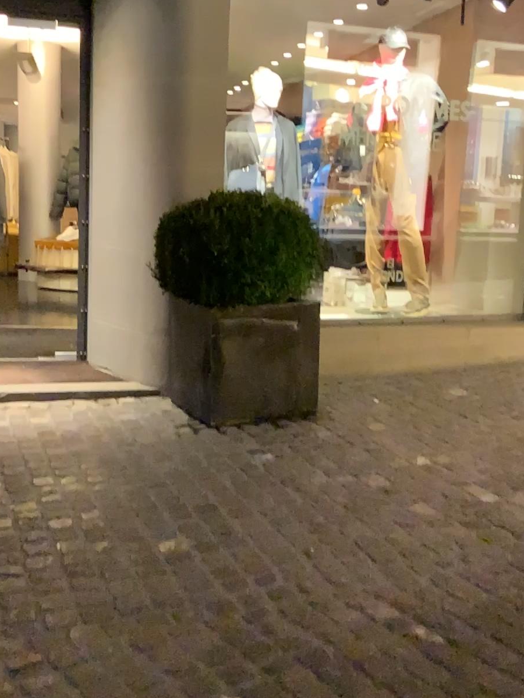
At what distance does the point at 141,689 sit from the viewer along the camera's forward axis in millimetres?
2271

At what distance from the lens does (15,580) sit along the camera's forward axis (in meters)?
2.83

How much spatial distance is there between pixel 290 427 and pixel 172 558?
1.59 m

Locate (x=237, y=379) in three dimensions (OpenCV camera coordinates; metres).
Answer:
(-0.12, 0.15, 4.48)

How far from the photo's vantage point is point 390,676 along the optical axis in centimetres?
237

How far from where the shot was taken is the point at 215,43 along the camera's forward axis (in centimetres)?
484

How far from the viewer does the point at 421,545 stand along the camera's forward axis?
317cm

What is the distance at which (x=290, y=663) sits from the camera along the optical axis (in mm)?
2417

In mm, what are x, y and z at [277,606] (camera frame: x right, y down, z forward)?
(44, 751, 2727)

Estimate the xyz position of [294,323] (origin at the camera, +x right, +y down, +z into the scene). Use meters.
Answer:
(0.16, -0.13, 4.58)

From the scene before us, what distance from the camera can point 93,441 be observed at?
4294 millimetres

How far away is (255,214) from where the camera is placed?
14.4ft

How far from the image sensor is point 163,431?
448 centimetres
